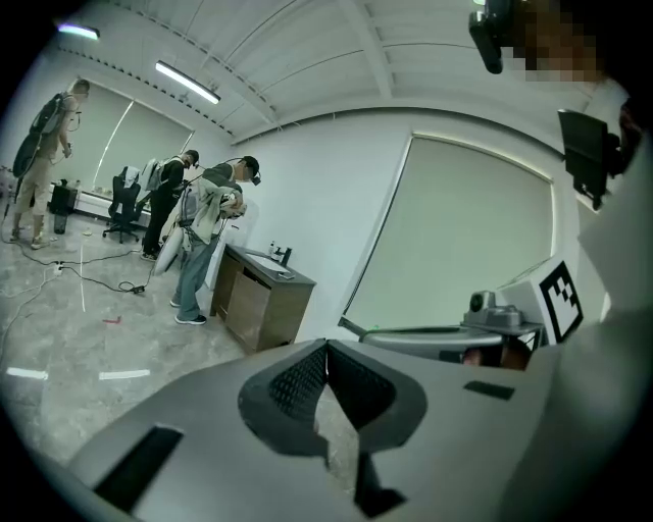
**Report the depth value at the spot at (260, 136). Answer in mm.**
~2460 mm.

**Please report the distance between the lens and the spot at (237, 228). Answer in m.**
~1.885 m.

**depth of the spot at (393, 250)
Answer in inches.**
~49.0 in.

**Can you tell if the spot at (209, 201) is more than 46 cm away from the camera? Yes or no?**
Yes.

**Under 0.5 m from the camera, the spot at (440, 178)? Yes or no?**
No.

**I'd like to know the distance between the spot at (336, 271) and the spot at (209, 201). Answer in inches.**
~46.2 in.

